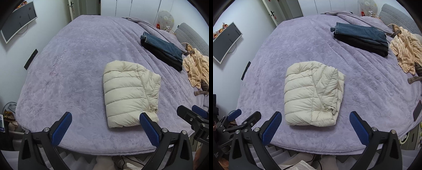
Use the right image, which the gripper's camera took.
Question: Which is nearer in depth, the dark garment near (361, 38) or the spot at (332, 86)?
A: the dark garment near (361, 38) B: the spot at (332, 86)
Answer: B

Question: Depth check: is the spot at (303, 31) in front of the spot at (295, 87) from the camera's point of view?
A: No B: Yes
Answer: A

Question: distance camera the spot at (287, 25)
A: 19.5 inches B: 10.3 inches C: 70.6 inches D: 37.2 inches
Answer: D

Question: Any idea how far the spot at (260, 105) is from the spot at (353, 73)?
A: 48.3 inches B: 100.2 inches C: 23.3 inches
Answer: C

